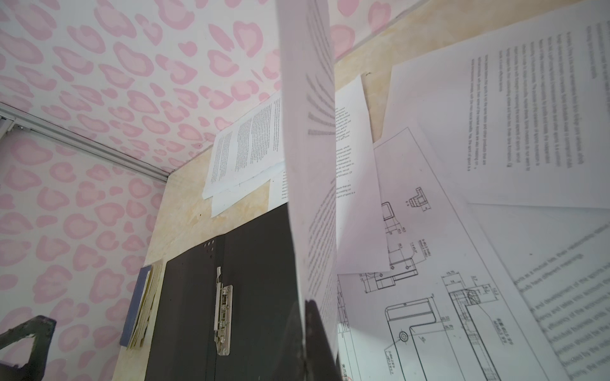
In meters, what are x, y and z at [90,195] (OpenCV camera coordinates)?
(-0.672, 0.012, 0.673)

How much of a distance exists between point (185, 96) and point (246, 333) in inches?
20.74

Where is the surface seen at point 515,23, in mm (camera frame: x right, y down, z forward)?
(252, -187, 252)

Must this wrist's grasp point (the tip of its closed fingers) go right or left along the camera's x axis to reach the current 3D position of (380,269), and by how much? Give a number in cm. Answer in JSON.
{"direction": "right", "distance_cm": 9.1}

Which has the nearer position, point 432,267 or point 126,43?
point 432,267

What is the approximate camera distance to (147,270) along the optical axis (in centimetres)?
59.4

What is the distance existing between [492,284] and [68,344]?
92.9 centimetres

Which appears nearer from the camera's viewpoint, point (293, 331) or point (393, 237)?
point (293, 331)

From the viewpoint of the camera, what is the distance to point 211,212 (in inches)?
20.62

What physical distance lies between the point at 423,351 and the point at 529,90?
10.69 inches

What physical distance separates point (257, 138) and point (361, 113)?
25.8cm

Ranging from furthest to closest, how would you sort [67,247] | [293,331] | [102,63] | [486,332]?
[67,247]
[102,63]
[486,332]
[293,331]

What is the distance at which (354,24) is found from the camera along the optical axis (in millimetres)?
406

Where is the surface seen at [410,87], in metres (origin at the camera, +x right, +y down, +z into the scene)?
(0.155, -0.140, 0.307)

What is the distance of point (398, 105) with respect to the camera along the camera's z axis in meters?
0.309

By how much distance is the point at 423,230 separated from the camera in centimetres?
23.7

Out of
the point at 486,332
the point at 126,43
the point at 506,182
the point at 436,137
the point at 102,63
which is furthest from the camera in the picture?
the point at 102,63

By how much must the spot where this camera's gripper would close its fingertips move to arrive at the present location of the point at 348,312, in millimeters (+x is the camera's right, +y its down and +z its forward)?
(56, 87, 162)

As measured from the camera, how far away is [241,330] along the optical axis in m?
0.340

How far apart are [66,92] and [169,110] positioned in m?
0.236

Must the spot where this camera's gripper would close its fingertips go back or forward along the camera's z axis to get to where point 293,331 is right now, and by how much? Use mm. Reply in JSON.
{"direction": "back", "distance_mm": 21}

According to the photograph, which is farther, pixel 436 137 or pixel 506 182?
pixel 436 137

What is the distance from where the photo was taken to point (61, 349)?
55.3 centimetres

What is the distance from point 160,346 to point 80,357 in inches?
13.06

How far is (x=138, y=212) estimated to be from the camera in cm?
76.3

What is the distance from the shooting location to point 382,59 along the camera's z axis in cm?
35.8

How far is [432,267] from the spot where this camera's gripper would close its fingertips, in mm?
187
